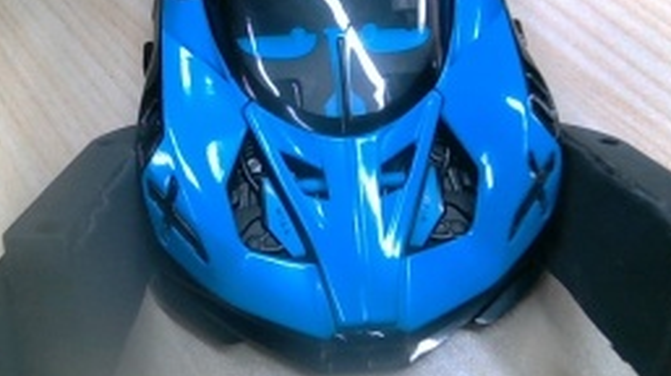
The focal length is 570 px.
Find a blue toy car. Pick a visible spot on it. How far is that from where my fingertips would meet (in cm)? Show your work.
Where the fingertips would meet: pixel (344, 160), depth ≈ 11.2 cm
Blue toy car: pixel (351, 150), depth ≈ 8.9 cm
Ahead = object depth - fingertip depth = 8.9 - 11.2 = -2.3 cm
Right of the fingertips ≈ -0.1 cm
Down from the fingertips ≈ -0.3 cm
Distance = √(ahead² + right² + down²) = √((-2.3)² + (-0.1)² + (-0.3)²) = 2.3 cm
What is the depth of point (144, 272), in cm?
8.7
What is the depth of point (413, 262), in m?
0.084
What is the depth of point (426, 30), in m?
0.097
